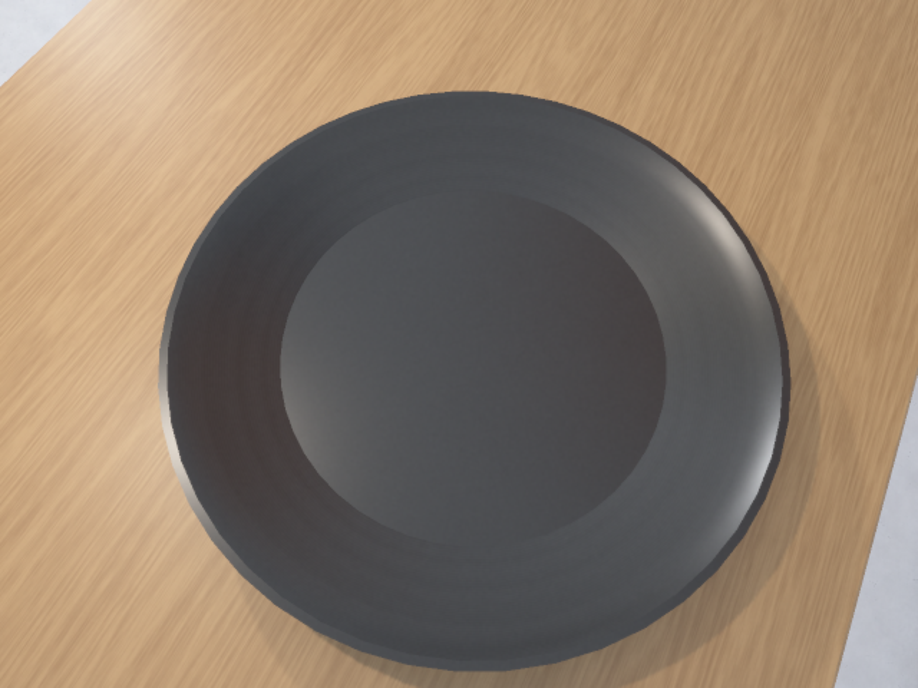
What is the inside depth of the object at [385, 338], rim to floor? 2 centimetres
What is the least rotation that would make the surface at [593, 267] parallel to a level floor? 0 deg
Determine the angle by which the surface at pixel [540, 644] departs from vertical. 53 deg
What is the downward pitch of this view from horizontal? 66 deg
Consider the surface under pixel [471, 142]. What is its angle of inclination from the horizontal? 26 deg
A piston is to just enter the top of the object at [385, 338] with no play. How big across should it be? 27 centimetres
